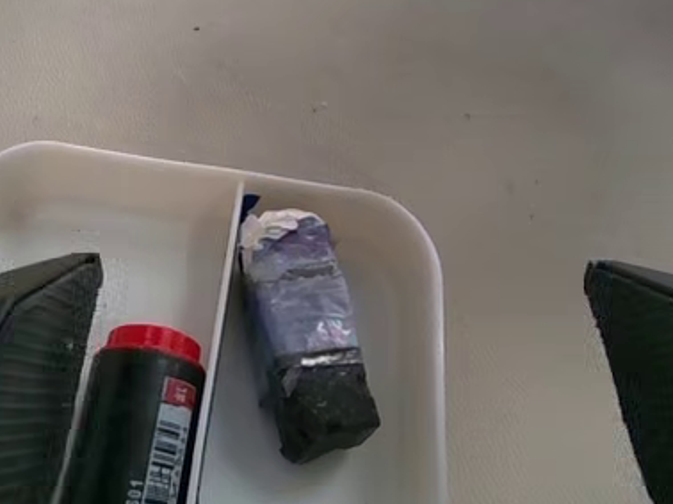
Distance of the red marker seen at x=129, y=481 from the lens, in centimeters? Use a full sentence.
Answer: The red marker seen at x=129, y=481 is at a depth of 10.9 centimeters.
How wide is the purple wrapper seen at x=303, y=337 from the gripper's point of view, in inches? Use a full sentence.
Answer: The physical width of the purple wrapper seen at x=303, y=337 comes out to 0.8 inches.
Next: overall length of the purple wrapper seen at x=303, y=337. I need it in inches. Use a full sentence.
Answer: Along its longest axis, the purple wrapper seen at x=303, y=337 measures 1.9 inches.
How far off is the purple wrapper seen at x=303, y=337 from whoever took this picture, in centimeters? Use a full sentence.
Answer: The purple wrapper seen at x=303, y=337 is at a depth of 12.9 centimeters.
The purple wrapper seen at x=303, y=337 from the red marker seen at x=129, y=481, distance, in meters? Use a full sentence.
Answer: Between the purple wrapper seen at x=303, y=337 and the red marker seen at x=129, y=481, the distance is 0.040 meters.
